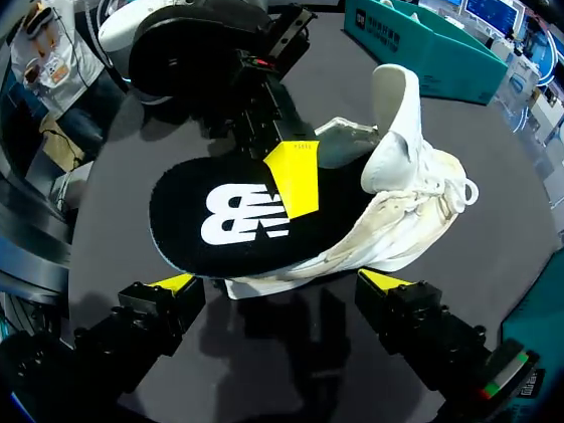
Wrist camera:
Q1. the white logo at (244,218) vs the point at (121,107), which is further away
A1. The point at (121,107) lies farther out.

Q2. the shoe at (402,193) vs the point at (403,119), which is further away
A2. The shoe at (402,193) lies farther out.

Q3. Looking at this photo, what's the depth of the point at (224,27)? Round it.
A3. Around 9 centimetres.

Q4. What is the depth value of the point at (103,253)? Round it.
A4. 21 centimetres.

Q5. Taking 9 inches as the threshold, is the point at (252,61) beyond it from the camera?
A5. No.

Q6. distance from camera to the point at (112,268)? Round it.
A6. 20 centimetres.

